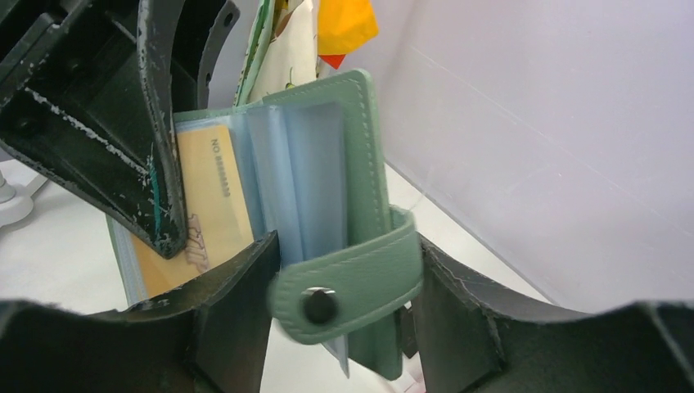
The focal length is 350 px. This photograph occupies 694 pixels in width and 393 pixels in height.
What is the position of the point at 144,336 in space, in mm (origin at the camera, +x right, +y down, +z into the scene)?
(-29, 20, 50)

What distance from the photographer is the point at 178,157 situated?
0.480ft

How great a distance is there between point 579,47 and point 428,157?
330 mm

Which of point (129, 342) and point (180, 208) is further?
point (180, 208)

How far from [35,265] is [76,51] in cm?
44.2

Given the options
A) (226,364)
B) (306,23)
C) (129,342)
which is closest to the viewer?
(129,342)

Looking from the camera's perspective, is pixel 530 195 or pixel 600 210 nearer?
pixel 600 210

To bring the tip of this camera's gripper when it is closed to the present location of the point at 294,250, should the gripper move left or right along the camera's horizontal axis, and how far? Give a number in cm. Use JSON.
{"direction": "left", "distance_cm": 1.8}

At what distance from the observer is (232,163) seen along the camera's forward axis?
150 mm

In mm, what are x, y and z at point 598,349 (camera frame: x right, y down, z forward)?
(29, 17, 40)

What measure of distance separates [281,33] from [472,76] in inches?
16.89

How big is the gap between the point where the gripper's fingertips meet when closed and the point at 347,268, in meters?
0.054

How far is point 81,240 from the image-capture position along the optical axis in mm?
472

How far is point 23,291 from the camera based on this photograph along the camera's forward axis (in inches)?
16.17

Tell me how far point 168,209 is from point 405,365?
0.443 meters

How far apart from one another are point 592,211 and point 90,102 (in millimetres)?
708

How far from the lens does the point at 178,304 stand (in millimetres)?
74

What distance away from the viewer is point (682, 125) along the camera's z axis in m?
0.496

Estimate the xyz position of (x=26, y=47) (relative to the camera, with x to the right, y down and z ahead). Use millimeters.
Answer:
(-108, -51, 120)

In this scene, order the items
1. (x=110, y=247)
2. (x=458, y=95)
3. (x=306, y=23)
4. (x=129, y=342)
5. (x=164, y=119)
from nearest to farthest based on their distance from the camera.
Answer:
(x=129, y=342)
(x=164, y=119)
(x=306, y=23)
(x=110, y=247)
(x=458, y=95)

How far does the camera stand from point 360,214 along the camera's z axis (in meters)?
0.114

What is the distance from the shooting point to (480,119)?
26.56 inches

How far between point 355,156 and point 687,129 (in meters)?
0.619

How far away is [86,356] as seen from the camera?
0.142 feet

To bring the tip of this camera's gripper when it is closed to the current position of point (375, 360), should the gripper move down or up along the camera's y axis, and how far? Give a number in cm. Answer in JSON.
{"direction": "down", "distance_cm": 4.1}

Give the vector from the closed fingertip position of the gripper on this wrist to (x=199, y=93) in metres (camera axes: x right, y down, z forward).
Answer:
(-0.069, -0.067, 0.021)

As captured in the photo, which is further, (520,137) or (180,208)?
(520,137)
